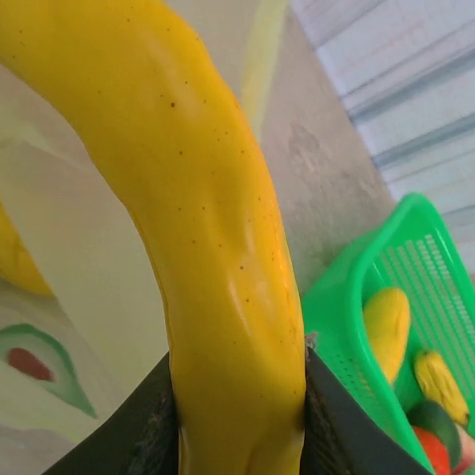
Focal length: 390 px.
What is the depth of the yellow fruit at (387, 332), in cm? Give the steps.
Real size ≈ 10.3 cm
Opposite edges: (384, 289), (392, 383)
Size in the image = √((392 − 384)² + (383 − 289)²) = 94 px
Distance = focal length × real size / size in the image = 390 × 10.3 / 94 = 42.7 cm
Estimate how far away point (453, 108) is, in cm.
55.3
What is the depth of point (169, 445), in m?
0.077
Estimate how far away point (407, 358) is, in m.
0.513
